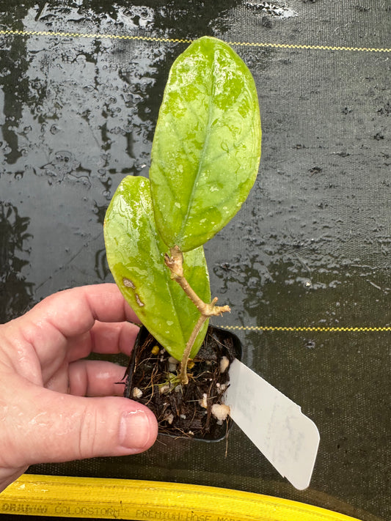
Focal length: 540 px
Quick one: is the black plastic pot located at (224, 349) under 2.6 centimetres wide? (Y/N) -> N
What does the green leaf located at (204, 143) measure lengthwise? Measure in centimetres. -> Approx. 7.6 centimetres
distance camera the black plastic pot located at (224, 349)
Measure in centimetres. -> Approx. 29.5 centimetres
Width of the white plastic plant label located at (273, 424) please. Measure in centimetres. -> Approx. 2.7 centimetres
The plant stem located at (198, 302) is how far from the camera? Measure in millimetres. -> Approx. 207 millimetres
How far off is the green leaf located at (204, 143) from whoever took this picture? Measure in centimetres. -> Approx. 19.6 centimetres
